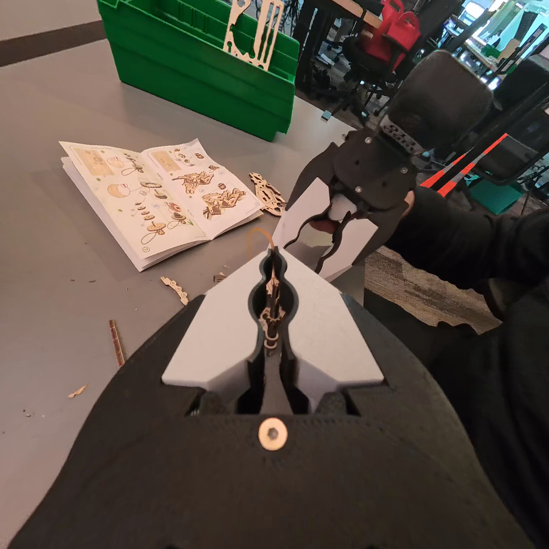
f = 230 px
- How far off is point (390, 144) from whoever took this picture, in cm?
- Depth: 19.9 centimetres.
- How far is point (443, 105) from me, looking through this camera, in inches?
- The depth is 4.7 inches.
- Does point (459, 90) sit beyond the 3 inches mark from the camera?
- yep
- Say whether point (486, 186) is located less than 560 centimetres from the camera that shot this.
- yep
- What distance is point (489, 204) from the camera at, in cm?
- Somewhere near 248.5 centimetres.
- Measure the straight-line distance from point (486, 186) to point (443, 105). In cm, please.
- It comes to 323.5 centimetres.
